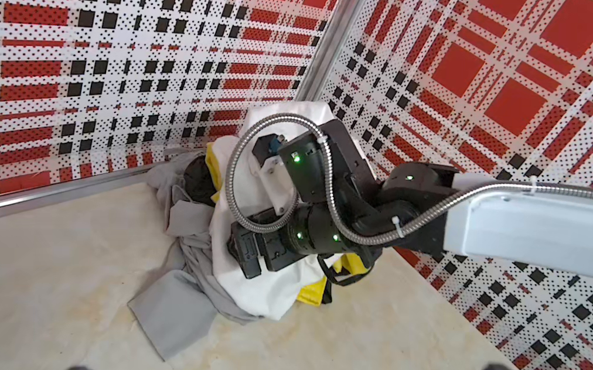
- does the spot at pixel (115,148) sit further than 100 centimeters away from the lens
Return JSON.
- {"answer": false}
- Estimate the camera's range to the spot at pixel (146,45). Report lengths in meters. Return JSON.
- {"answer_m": 0.567}
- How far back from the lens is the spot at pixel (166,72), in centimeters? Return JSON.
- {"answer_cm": 62.7}
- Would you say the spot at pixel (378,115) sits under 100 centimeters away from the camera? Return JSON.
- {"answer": true}
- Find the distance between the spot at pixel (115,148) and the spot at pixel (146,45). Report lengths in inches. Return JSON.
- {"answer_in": 7.4}
